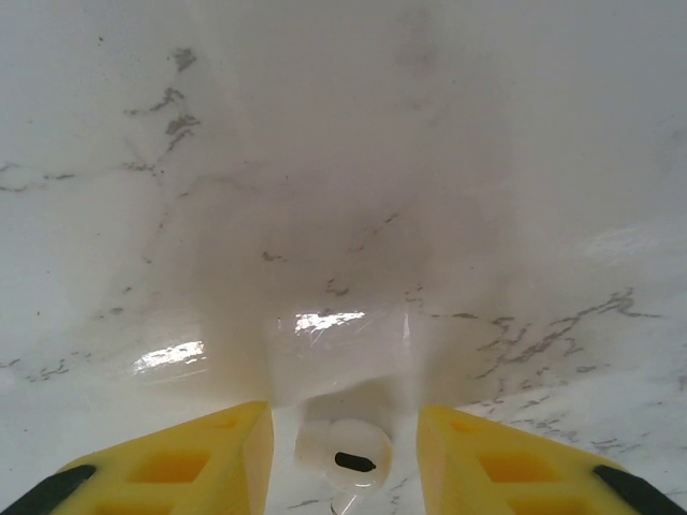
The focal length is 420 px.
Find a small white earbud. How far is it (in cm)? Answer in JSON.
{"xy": [346, 460], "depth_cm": 8.8}
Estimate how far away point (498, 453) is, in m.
0.070
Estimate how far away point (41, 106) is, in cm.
6.6
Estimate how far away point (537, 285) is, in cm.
8.1
